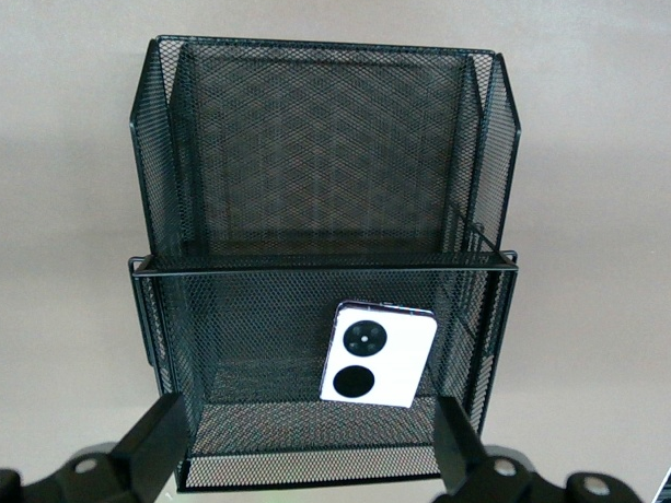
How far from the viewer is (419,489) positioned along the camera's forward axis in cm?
58.9

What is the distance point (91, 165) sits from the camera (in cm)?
38.2

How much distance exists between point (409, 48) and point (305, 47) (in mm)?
87

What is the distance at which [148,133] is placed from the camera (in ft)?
0.89

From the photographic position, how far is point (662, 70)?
0.39m

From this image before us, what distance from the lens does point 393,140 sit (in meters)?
0.39

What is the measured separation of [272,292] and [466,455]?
1.120ft

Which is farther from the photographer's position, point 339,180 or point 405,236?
point 405,236

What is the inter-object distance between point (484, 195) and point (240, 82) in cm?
22.4

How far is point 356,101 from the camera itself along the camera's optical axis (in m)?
0.37

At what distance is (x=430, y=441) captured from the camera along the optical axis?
0.38m

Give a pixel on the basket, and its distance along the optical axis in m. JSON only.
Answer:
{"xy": [316, 42], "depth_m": 0.346}

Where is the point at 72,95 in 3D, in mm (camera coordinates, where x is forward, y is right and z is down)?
(358, -222, -132)

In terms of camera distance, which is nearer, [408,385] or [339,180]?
[408,385]

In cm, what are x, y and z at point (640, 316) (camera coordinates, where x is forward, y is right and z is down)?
(49.7, 36.6, 7.8)

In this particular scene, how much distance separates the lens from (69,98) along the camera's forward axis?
0.36 metres

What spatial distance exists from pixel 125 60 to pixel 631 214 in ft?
1.68

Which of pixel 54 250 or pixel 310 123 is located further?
pixel 54 250
